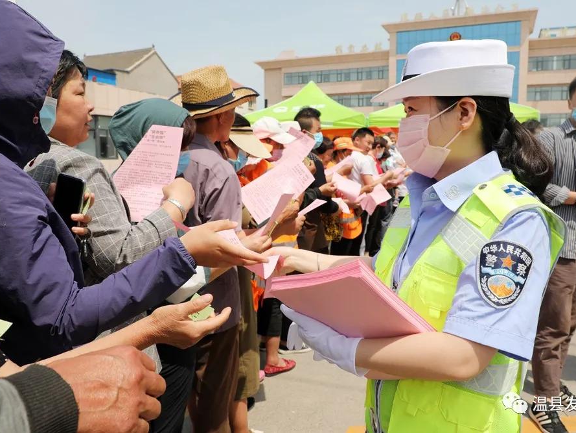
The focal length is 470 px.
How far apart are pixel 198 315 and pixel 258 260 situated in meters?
0.30

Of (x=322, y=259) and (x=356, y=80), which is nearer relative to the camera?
(x=322, y=259)

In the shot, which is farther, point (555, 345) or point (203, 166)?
point (555, 345)

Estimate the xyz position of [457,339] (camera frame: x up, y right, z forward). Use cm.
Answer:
(-31, 43, 120)

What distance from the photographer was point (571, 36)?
160 ft

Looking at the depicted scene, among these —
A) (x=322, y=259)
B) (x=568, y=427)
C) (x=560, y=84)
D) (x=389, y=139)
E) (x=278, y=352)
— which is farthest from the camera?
(x=560, y=84)

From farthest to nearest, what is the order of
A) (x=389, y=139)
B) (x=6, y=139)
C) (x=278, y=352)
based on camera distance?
(x=389, y=139), (x=278, y=352), (x=6, y=139)

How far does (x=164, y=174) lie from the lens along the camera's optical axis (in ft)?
6.53

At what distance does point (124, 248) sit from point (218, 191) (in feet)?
2.35

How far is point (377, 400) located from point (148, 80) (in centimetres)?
3862

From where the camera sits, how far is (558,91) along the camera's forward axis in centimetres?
4829

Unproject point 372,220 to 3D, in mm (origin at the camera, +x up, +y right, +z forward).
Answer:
(-64, 1392, 7674)

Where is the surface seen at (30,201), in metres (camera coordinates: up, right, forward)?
(0.04, -0.63, 1.16)

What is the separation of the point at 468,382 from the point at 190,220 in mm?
1418

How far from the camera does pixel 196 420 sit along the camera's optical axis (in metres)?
2.53

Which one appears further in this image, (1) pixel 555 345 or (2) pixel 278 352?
(2) pixel 278 352

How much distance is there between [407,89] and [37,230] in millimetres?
1147

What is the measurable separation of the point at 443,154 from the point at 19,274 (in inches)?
49.8

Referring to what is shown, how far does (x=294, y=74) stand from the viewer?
60.8 meters

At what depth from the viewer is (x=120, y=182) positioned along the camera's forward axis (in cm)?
207

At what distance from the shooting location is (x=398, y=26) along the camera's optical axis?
54585mm

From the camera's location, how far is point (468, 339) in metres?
1.19

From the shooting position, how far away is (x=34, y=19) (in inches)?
49.9
